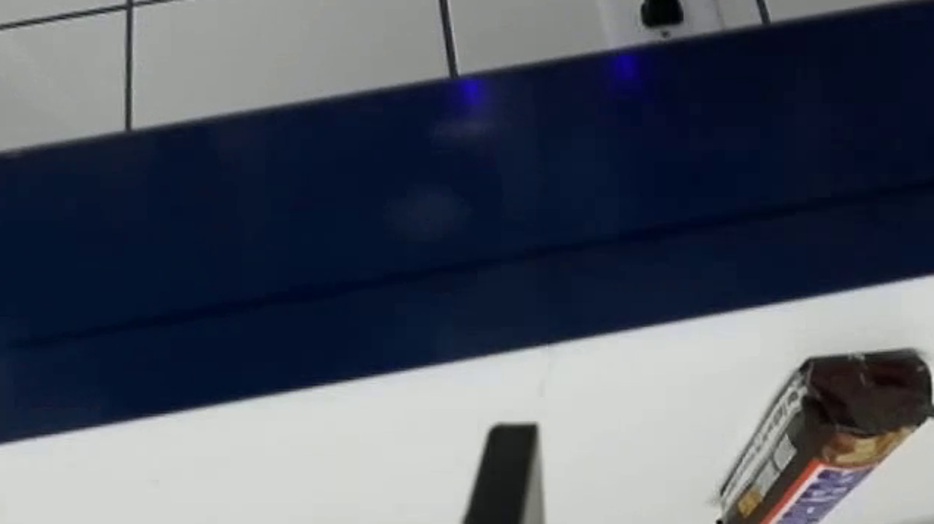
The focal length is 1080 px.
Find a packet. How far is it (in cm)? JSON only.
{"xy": [821, 458], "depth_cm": 26.0}
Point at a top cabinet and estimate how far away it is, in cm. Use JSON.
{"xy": [118, 306], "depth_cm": 23.1}
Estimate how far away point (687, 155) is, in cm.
24.4
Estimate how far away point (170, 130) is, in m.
0.249
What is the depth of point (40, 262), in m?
0.236
